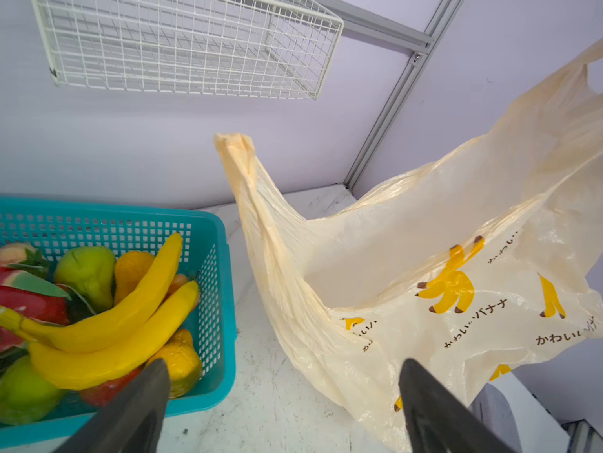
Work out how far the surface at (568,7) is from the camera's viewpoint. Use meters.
0.472 meters

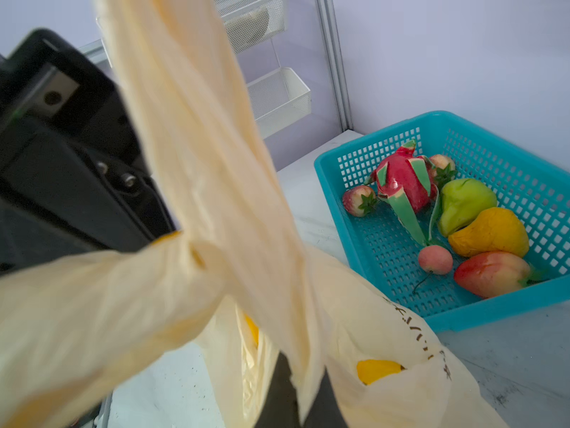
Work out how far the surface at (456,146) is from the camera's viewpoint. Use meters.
0.402 meters

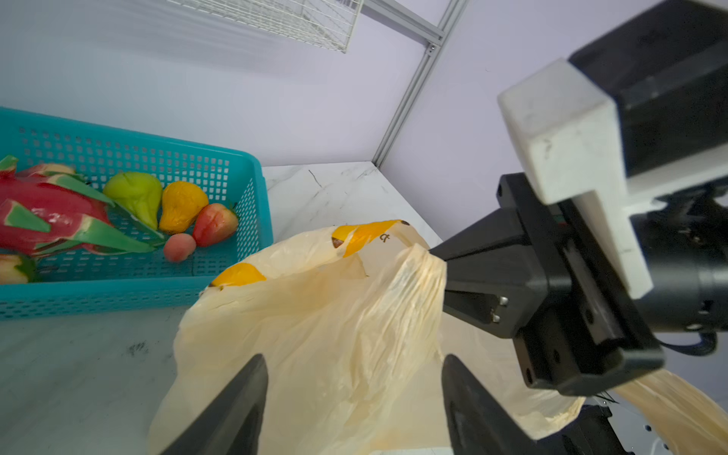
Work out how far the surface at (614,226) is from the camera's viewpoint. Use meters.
0.081 meters

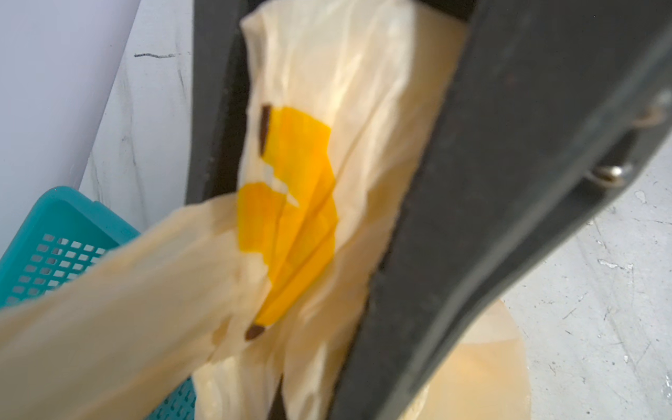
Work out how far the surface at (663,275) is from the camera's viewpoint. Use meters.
0.295 meters

